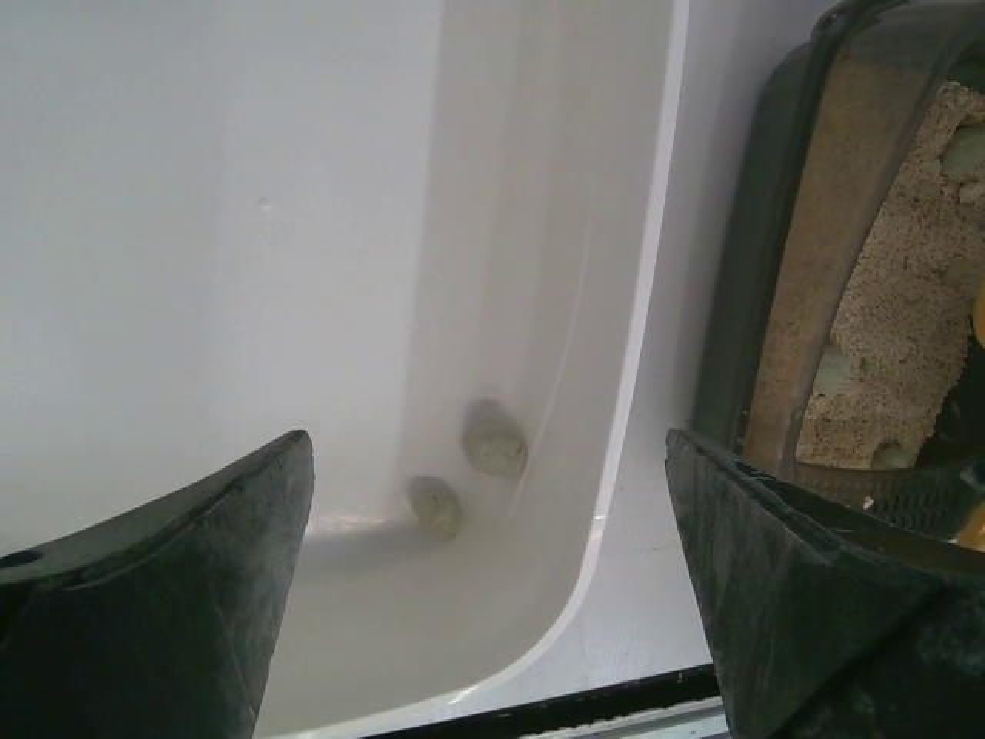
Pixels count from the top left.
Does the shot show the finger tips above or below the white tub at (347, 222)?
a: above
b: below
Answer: b
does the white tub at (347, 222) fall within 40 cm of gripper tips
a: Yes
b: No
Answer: a
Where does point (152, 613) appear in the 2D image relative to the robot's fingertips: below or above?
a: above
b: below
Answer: b
